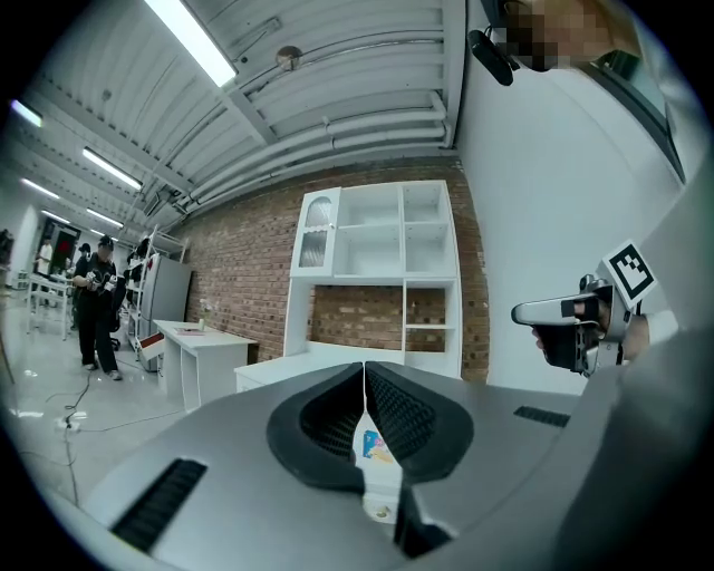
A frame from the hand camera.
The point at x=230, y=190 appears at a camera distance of 171.4 cm.
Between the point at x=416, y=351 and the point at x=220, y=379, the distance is 139.9 cm.
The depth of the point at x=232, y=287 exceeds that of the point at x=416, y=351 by 57.5 cm.
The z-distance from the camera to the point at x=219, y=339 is 110.8 cm.
